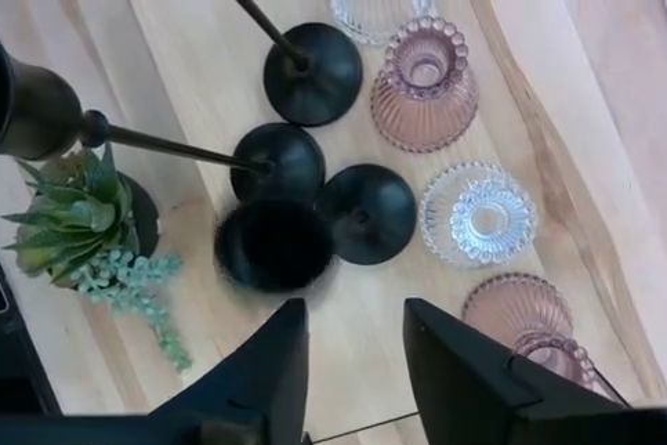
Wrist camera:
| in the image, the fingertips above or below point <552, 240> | below |
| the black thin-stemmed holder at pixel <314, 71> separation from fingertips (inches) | 9 |
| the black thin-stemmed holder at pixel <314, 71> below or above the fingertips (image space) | above |
